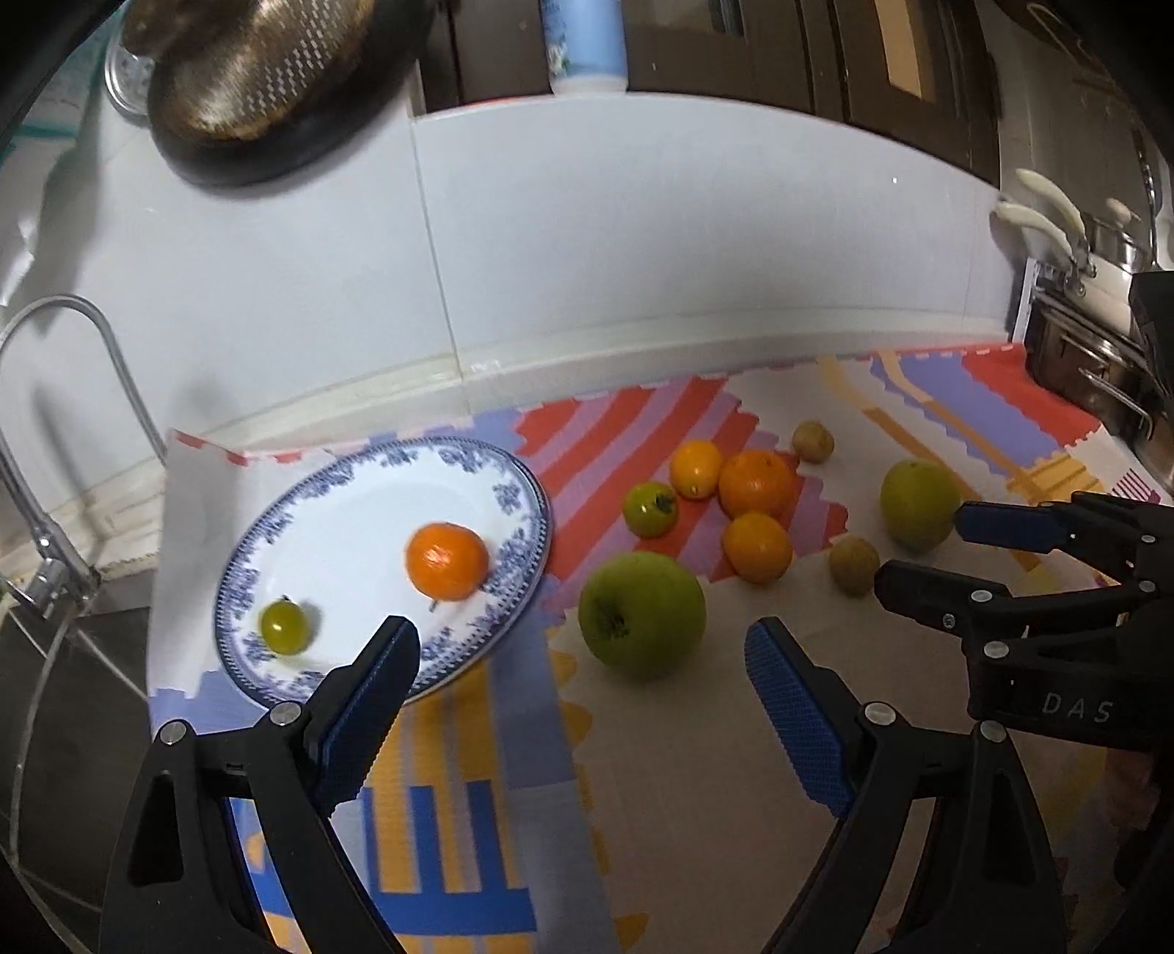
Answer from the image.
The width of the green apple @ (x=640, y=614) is 48 mm.
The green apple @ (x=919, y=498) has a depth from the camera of 187 mm.
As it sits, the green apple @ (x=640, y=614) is 45 mm tall.
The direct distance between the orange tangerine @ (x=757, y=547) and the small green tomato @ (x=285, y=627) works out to 237 mm.
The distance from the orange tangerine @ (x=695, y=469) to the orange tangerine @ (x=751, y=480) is 35 mm.
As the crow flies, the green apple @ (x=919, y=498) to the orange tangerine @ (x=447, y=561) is 240 mm.
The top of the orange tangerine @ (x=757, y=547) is 26 mm above the counter.
